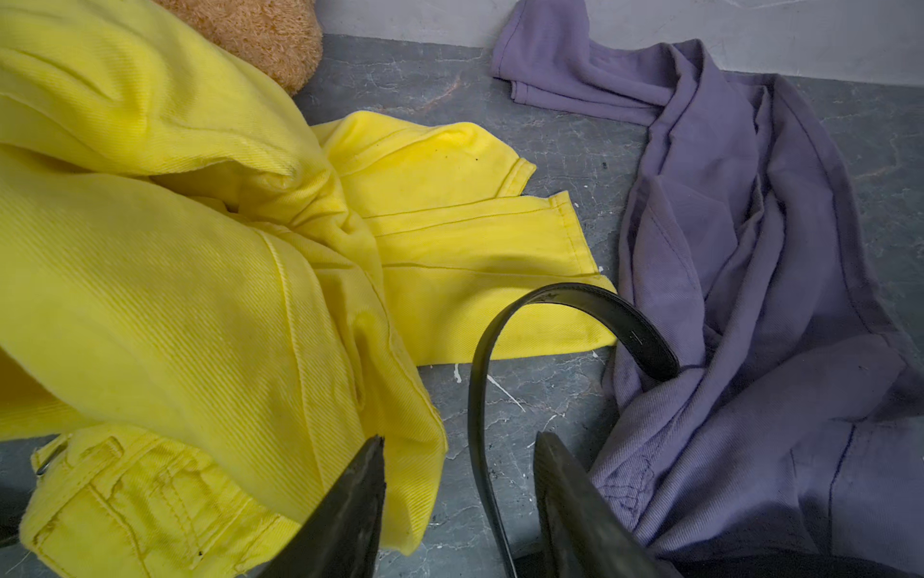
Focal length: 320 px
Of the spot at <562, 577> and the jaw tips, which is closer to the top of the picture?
the jaw tips
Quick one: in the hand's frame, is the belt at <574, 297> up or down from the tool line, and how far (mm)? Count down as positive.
39
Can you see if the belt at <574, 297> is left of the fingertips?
no
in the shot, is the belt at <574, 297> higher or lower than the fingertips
higher
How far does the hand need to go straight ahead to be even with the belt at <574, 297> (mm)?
154
